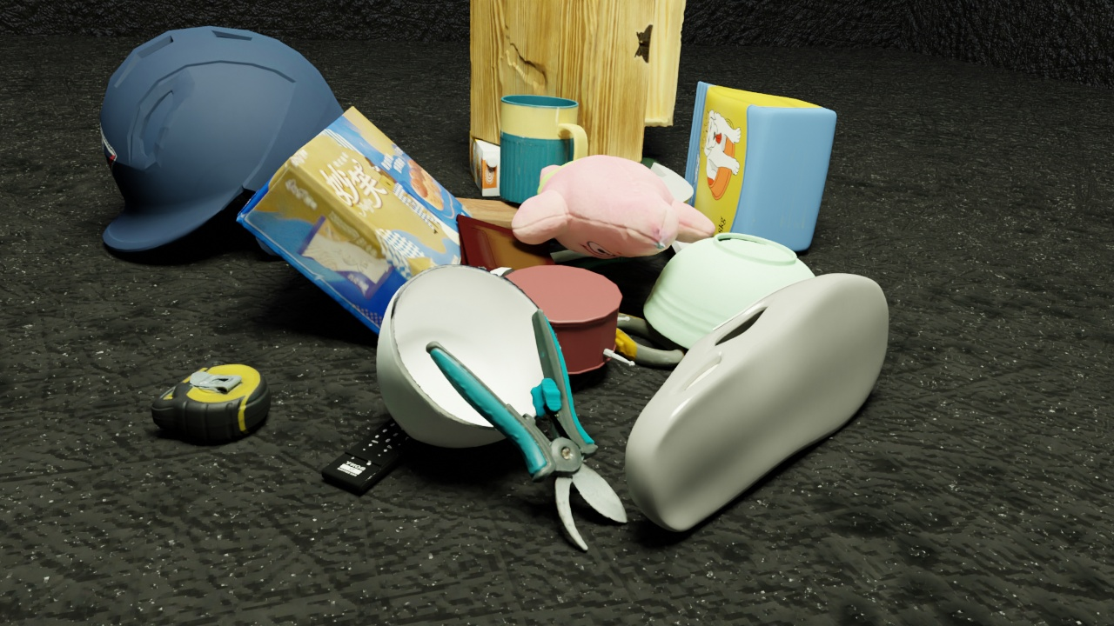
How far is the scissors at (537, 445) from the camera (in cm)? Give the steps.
Edges: (433, 341), (585, 551)
True size across the line of sight ≈ 14.7 cm
Size in pixels = √((585 − 433)² + (551 − 341)²) = 259 px
Focal length ≈ 800 px
Distance from the camera = focal length × true size ÷ size in pixels = 800 × 14.7 ÷ 259 = 45.4 cm
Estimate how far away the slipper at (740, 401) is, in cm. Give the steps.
Edges: (626, 481), (886, 304)
True size across the line of sight ≈ 20.3 cm
Size in pixels = √((886 − 626)² + (481 − 304)²) = 315 px
Distance from the camera = focal length × true size ÷ size in pixels = 800 × 20.3 ÷ 315 = 51.6 cm
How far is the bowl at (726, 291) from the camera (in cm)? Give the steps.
Edges: (647, 322), (783, 245)
True size across the line of sight ≈ 12.8 cm
Size in pixels = √((783 − 647)² + (322 − 245)²) = 156 px
Distance from the camera = focal length × true size ÷ size in pixels = 800 × 12.8 ÷ 156 = 65.6 cm
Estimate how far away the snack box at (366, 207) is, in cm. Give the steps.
Edges: (317, 135), (460, 263)
True size across the line of sight ≈ 16.4 cm
Size in pixels = √((460 − 317)² + (263 − 135)²) = 192 px
Distance from the camera = focal length × true size ÷ size in pixels = 800 × 16.4 ÷ 192 = 68.3 cm
